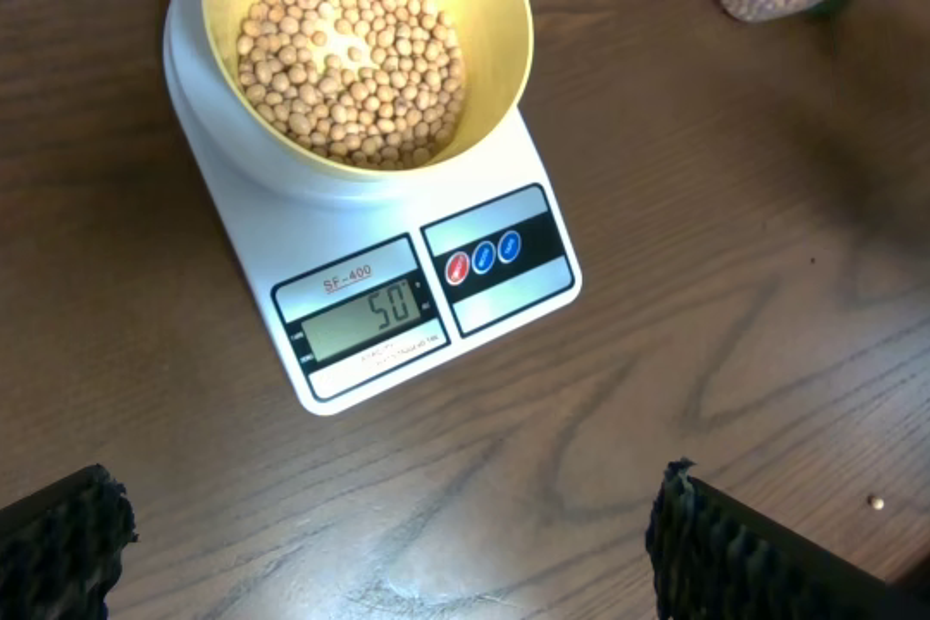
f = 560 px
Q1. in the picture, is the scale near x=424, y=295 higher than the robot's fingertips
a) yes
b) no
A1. a

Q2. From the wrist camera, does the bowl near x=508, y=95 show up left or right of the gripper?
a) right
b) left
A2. a

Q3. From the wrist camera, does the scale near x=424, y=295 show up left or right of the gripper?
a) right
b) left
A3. a

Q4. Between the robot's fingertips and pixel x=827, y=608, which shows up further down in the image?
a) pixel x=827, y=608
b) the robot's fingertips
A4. a

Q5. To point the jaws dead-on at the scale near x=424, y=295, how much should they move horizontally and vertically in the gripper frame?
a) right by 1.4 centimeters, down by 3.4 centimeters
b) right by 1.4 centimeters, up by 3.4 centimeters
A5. a

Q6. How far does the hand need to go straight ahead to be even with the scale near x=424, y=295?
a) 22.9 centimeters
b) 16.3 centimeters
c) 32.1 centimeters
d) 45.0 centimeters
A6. b

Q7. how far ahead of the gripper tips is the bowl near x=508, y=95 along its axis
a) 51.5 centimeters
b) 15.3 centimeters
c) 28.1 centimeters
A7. b

